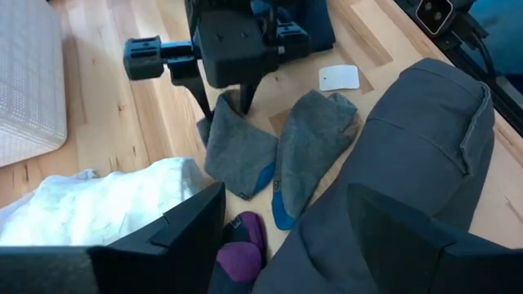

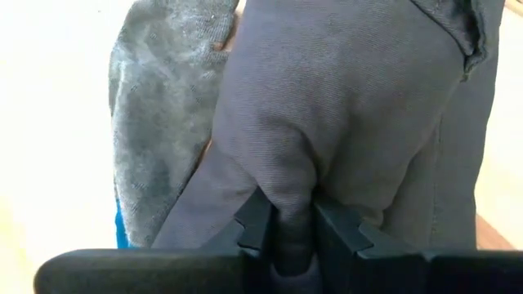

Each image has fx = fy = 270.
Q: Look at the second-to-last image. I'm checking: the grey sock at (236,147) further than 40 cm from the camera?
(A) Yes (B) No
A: B
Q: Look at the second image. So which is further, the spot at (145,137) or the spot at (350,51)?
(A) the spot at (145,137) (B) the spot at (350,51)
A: A
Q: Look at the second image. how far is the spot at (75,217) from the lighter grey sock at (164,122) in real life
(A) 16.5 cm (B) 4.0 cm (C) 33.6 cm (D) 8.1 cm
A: D
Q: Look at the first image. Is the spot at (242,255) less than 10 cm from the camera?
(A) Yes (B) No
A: B
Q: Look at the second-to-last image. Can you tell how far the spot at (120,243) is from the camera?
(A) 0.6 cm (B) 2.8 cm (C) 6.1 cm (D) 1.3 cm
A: C
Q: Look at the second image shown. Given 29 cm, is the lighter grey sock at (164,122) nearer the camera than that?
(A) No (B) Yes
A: B
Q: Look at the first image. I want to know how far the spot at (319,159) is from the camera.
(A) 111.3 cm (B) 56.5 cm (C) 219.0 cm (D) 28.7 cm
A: D
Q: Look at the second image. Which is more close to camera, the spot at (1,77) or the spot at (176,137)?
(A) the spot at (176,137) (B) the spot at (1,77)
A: A
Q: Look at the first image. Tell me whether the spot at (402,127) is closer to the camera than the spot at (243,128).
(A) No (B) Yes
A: B
